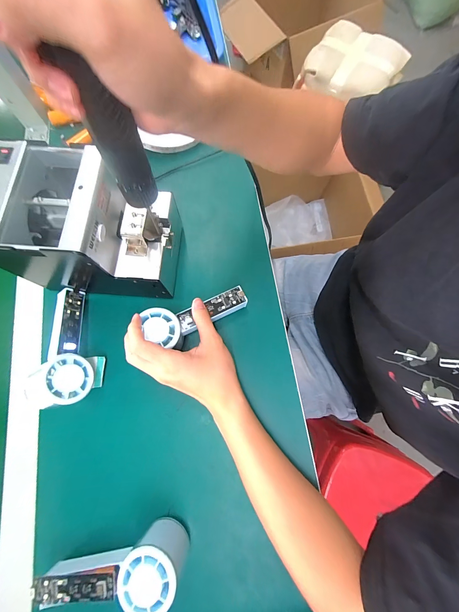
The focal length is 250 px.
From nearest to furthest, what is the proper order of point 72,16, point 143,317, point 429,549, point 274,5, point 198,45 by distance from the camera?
1. point 72,16
2. point 429,549
3. point 143,317
4. point 198,45
5. point 274,5

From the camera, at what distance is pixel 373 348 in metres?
0.32

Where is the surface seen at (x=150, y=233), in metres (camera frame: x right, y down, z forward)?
(-0.097, -0.088, 0.304)

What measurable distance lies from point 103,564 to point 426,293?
1.450 ft

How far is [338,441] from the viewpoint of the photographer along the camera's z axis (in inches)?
25.25

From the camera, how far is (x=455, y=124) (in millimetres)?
216

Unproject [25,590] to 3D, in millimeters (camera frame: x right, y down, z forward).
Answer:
(-256, 358, 312)

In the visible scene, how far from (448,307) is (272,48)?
140.8cm

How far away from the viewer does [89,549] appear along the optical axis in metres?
0.29

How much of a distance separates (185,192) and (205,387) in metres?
0.30

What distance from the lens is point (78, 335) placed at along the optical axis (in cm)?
33.0

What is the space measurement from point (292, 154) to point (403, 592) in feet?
1.35

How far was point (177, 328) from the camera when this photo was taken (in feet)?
1.00

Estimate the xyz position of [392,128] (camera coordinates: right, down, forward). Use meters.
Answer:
(0.163, -0.178, 0.249)

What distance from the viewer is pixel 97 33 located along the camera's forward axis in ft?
0.38

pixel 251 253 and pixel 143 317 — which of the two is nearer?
pixel 143 317

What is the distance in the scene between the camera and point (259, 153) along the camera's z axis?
0.26m

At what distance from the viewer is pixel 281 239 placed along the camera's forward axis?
1.10 meters

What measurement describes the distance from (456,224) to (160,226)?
1.020 feet

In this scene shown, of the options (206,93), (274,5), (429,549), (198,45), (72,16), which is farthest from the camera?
(274,5)

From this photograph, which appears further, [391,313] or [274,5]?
[274,5]

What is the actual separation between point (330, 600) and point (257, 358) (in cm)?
23.8
